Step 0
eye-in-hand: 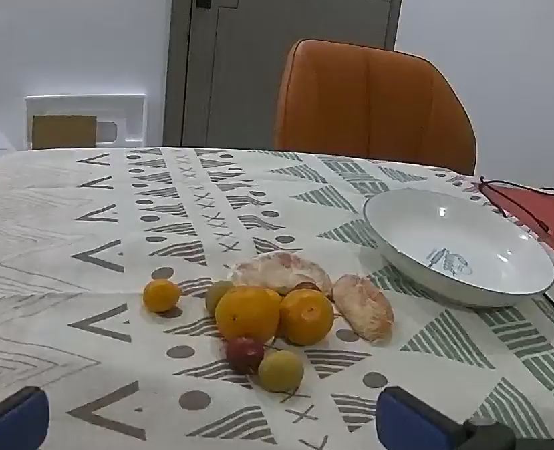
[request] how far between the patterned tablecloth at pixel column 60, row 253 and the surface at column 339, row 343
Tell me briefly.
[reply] 23.9 cm
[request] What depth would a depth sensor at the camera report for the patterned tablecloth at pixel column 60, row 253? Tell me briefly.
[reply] The depth is 39.0 cm.
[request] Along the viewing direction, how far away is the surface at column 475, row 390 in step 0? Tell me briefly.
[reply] Close to 32.3 cm.
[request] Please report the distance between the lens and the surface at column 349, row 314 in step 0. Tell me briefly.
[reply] 37.7 cm, roughly.
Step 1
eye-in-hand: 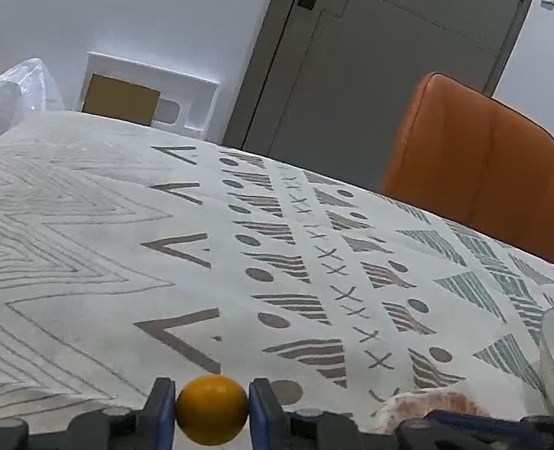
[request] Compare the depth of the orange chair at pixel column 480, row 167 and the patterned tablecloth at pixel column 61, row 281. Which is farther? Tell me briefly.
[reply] The orange chair.
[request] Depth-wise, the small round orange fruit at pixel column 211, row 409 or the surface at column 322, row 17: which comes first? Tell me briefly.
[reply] Should be the small round orange fruit at pixel column 211, row 409.
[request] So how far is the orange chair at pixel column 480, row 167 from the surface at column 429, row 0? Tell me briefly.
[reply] approx 101.4 cm
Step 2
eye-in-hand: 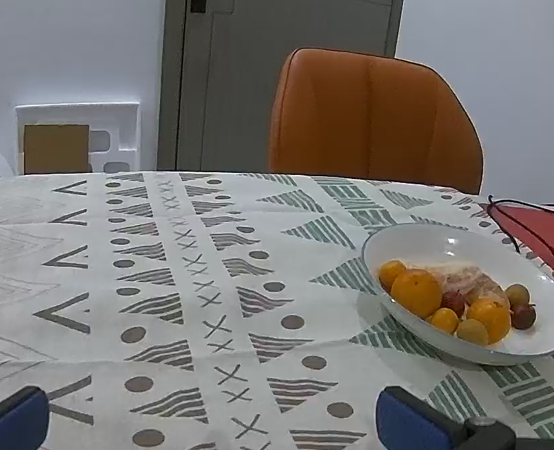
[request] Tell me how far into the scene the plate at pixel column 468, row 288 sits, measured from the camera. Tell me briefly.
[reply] About 42.7 cm from the camera.
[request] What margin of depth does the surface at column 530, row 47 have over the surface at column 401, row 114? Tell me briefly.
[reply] 20.2 cm behind.
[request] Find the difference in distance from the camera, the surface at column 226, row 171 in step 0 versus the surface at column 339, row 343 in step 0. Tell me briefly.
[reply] 26.9 cm behind.
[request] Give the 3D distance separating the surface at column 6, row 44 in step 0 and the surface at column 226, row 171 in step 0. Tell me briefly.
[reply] Just about 141.9 cm.
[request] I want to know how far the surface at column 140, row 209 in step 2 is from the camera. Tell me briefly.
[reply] Its depth is about 52.4 cm.
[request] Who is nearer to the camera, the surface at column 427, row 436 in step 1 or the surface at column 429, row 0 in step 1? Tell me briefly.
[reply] the surface at column 427, row 436 in step 1
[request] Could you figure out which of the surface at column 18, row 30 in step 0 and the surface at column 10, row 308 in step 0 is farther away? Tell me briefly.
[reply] The surface at column 18, row 30 in step 0, it's more distant.
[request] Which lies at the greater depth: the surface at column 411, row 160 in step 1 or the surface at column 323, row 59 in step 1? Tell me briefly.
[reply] The surface at column 323, row 59 in step 1 is farther.
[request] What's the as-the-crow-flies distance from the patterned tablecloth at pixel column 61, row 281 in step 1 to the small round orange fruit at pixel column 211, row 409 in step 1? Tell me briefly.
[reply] approx 14.2 cm
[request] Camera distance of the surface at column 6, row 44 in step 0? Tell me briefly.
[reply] Looks like 153.2 cm.
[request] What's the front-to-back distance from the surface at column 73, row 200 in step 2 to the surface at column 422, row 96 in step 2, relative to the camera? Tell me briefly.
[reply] My estimate is 44.1 cm.
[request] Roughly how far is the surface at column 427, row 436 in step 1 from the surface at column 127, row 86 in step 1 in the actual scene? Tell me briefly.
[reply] 162.9 cm or so.
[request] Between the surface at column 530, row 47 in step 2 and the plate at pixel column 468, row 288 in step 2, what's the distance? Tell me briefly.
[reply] Looks like 105.5 cm.
